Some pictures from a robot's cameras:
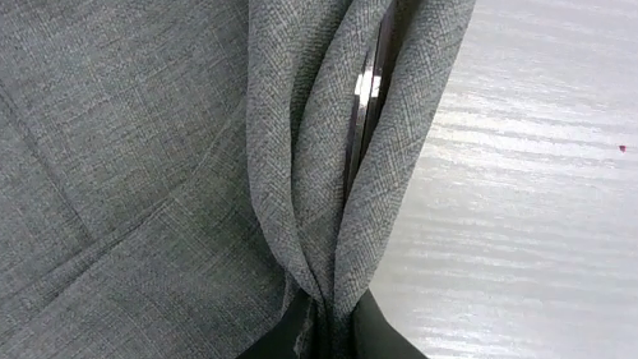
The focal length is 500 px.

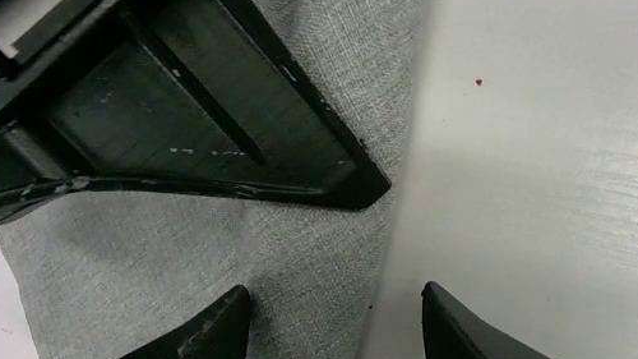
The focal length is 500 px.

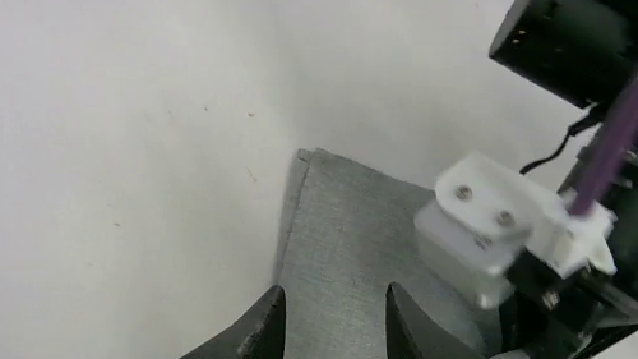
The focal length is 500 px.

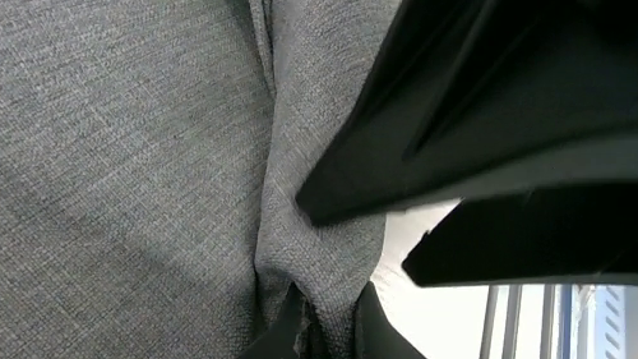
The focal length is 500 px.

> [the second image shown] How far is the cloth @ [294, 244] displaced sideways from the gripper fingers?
left 0.5in
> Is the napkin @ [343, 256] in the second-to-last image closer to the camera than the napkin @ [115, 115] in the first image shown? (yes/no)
no
